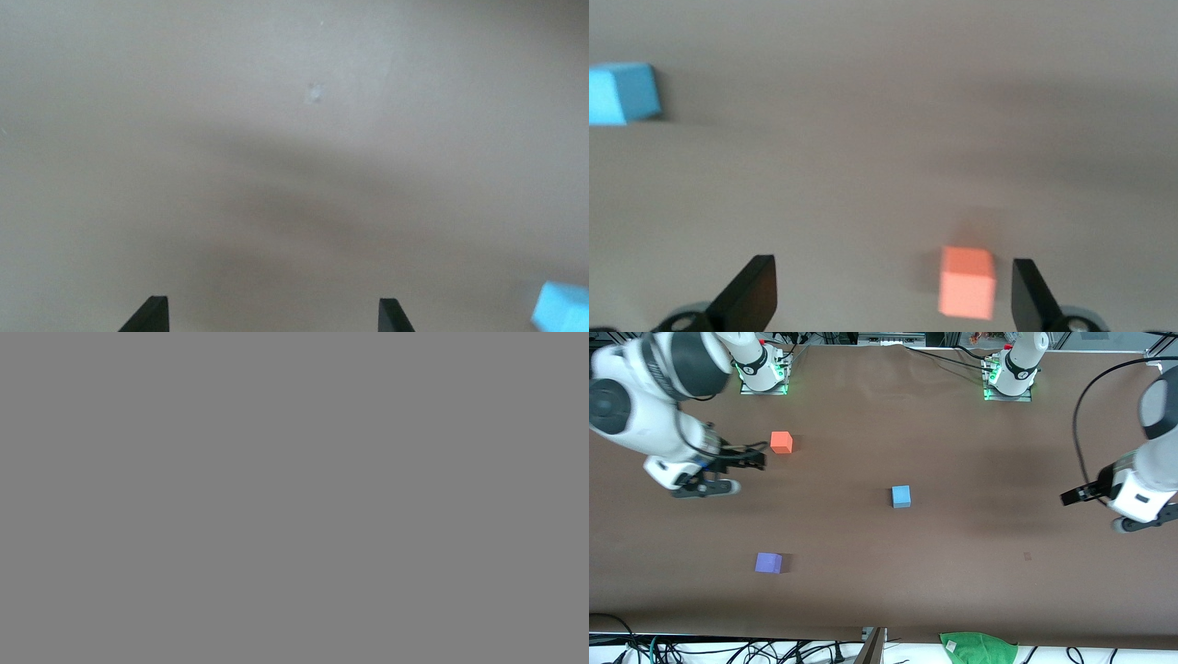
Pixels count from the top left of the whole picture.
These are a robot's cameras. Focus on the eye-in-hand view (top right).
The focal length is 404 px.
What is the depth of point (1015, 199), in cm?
52.8
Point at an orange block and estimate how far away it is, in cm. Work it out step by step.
Location: (966, 281)
Opposite edges: (964, 316), (970, 248)
Span in pixels = √((970 - 964)² + (316 - 248)²) = 68 px
Actual span ≈ 8.5 cm
Distance = focal length · actual span / span in pixels = 404 · 8.5 / 68 = 50.5 cm
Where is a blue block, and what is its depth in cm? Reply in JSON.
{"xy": [623, 93], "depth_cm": 46.4}
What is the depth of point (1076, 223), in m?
0.53
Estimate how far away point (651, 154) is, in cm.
54.0
